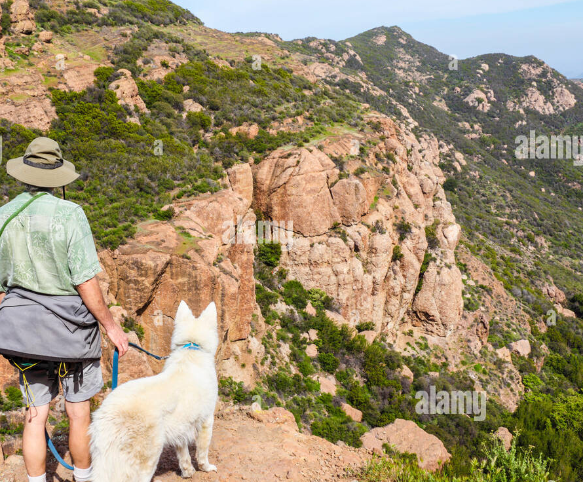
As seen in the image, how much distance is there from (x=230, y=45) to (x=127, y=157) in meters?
26.6

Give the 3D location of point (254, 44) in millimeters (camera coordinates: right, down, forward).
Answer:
(-4210, -21286, 44680)

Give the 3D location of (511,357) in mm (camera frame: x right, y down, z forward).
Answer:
(17403, 9427, 33157)

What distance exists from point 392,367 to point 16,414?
2059cm

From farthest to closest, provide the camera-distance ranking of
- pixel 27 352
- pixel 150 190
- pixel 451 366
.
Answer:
1. pixel 451 366
2. pixel 150 190
3. pixel 27 352

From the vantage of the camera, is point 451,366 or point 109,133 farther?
point 451,366

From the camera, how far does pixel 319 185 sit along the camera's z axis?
23407 mm

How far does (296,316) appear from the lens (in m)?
22.1

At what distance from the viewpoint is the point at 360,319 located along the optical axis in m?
25.5

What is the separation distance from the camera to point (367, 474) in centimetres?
531

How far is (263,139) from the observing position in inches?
944

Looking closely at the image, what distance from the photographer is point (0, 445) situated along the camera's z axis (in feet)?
22.4

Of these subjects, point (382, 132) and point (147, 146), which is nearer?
point (147, 146)

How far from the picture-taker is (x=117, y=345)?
3.49 metres

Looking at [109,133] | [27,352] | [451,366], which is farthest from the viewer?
[451,366]

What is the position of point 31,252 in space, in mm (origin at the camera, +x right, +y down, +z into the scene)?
(-2247, 99, 3268)

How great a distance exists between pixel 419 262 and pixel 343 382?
1130 cm

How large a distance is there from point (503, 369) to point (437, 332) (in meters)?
6.73

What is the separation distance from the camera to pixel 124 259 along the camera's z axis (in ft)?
36.6

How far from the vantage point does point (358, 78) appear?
7361cm

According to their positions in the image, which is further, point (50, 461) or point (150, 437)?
point (50, 461)

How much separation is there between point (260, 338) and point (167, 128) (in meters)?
12.9

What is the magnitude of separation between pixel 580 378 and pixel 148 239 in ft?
129
